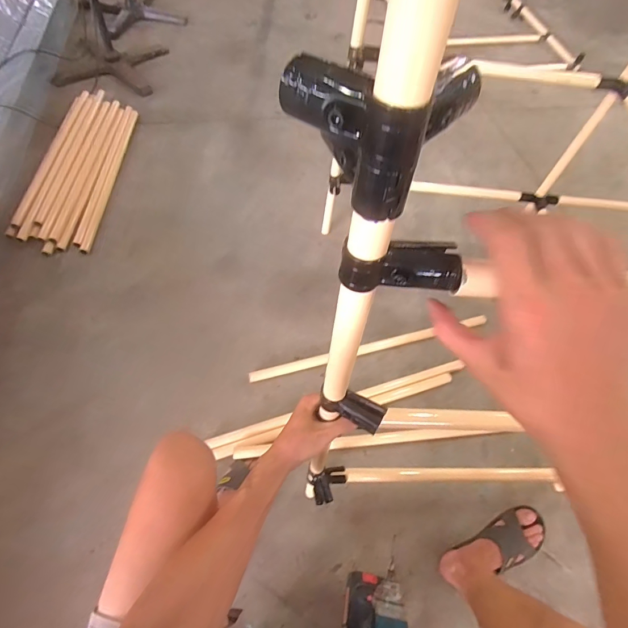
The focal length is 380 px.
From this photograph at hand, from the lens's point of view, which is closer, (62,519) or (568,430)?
(568,430)

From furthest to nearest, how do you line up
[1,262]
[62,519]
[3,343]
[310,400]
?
1. [1,262]
2. [3,343]
3. [62,519]
4. [310,400]

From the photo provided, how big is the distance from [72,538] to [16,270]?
77.9 cm

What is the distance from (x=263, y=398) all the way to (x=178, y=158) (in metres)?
1.059

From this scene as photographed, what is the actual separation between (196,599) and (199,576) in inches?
0.73

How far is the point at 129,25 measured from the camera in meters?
1.969

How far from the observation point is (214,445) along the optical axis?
35.49 inches

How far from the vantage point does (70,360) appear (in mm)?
1011

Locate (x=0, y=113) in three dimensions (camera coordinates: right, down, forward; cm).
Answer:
(-100.6, -63.9, 124.0)

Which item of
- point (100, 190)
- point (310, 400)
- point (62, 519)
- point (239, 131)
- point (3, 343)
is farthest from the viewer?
point (239, 131)

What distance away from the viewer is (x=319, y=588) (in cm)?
82.1

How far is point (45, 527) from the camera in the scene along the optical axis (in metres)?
0.837

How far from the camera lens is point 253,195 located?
141.1 centimetres

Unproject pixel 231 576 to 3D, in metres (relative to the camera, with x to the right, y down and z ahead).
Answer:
(-0.087, 0.276, 0.388)

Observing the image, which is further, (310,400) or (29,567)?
(29,567)

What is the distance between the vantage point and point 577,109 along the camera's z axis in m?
1.957

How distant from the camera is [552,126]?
1.870m

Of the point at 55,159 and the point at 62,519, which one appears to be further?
the point at 55,159

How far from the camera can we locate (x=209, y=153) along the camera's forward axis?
1.597 metres

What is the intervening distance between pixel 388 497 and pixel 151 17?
2.455 meters

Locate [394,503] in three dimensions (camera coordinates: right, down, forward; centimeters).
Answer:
(19.3, 46.1, 90.8)

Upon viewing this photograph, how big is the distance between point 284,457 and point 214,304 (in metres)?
0.796

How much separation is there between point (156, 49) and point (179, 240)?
4.108 feet
